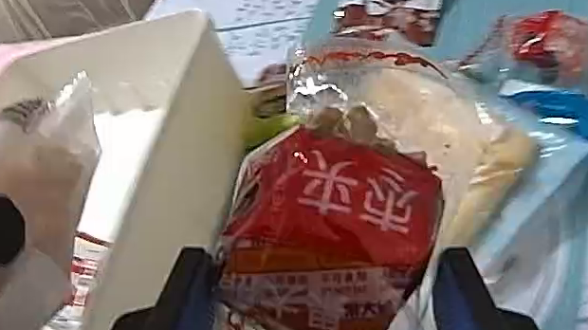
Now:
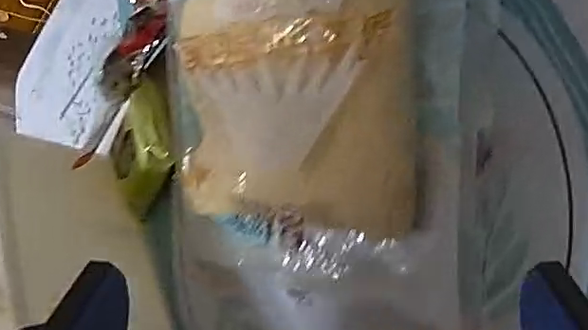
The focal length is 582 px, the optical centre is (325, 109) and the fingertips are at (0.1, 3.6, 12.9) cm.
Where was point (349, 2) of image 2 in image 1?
[498, 143]
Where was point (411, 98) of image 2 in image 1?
[489, 214]
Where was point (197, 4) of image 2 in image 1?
[410, 73]
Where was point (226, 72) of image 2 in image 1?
[397, 121]
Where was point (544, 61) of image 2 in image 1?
[566, 247]
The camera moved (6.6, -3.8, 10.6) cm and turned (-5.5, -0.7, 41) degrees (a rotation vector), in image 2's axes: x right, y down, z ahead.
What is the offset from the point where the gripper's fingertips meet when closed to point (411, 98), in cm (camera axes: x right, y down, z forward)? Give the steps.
In image 1: (489, 214)
Lens distortion: too large to triangulate
Depth by eye ≈ 17.9 cm
Right of the camera = (x - centre x) · depth / focal length = (411 - 325) · 17.9 / 582 = 2.6 cm
Down from the camera = (y - centre y) · depth / focal length = (98 - 109) · 17.9 / 582 = -0.3 cm
From the fingertips = (right, down, depth) - fingertips = (2.6, -0.3, 17.9) - (0.1, 3.6, 12.9) = (2.5, -3.9, 5.0) cm
Is that point where the fingertips would close? no
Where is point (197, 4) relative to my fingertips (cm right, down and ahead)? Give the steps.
In image 1: (410, 73)
Lens distortion: small
Corrected for the turn = (410, 73) rotated by (5.5, 0.7, -41) degrees = (353, -29)
Parallax in x = 353 - 197 = 156 px
Pixels from centre = 353 - 325 = 28 px
Depth = (focal length · move right - pixels from centre · move ahead) / parallax = (582 · 6.6 - 28 · 10.6) / 156 = (3841.2 - 296.8) / 156 = 3544.4 / 156 = 22.7 cm
Right of the camera ≈ -5.1 cm
Down from the camera ≈ -4.2 cm
From the fingertips = (right, down, depth) - fingertips = (-5.1, -4.2, 22.7) - (0.1, 3.6, 12.9) = (-5.2, -7.8, 9.8) cm
Is that point where the fingertips would close? no
